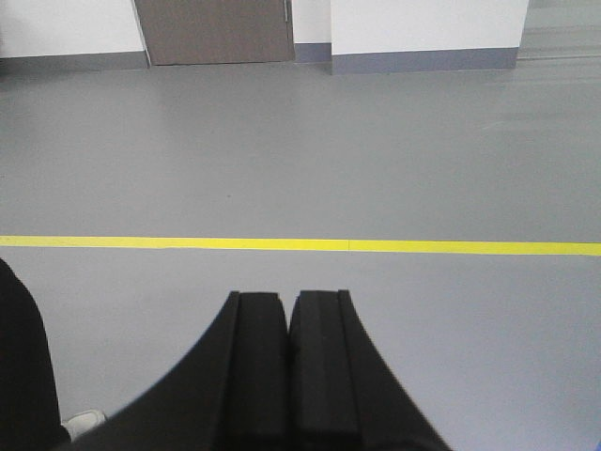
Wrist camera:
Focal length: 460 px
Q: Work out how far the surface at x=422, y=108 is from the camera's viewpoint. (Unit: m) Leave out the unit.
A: 2.17
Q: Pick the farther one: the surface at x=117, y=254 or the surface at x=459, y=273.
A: surface at x=117, y=254
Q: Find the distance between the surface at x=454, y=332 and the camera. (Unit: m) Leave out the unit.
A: 1.14
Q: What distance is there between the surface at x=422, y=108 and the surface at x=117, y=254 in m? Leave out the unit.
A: 1.48
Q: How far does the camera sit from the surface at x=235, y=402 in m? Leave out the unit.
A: 0.09
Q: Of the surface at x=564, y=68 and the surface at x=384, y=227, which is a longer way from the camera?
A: surface at x=564, y=68
